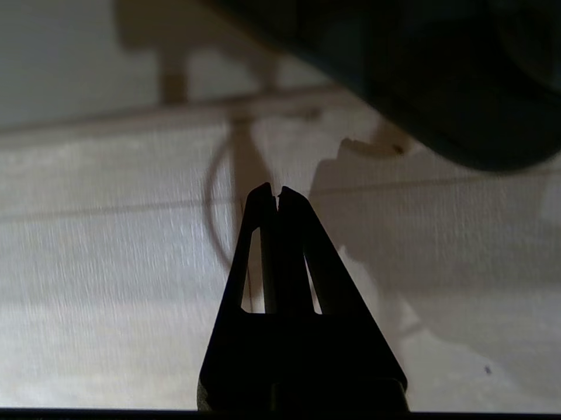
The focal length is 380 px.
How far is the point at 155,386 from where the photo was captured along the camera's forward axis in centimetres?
27.5

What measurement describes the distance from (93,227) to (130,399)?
135mm

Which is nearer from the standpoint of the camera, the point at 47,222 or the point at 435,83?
the point at 435,83

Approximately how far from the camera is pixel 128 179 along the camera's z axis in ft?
0.855

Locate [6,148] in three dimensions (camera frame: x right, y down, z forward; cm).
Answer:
(-20.6, -4.6, 26.4)

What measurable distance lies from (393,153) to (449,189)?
0.136 feet

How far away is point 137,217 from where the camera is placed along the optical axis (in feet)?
0.863

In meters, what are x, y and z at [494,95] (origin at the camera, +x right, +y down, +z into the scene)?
(0.119, -0.064, 0.221)

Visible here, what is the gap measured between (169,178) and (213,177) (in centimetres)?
3.2

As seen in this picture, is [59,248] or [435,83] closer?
[435,83]

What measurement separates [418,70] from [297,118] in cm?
7.5

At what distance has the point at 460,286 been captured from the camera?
254 millimetres

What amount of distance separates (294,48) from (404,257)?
5.90 inches

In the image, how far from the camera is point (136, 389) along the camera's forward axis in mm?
276

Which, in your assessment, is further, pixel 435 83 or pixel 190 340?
pixel 190 340

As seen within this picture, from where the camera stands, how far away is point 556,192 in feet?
0.801

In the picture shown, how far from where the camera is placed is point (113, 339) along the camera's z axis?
0.273 m

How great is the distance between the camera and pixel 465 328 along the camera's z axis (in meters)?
0.256

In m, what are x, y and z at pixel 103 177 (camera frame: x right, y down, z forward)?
(-0.129, -0.024, 0.262)

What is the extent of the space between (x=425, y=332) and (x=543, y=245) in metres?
0.090

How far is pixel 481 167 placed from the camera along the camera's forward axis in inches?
9.53
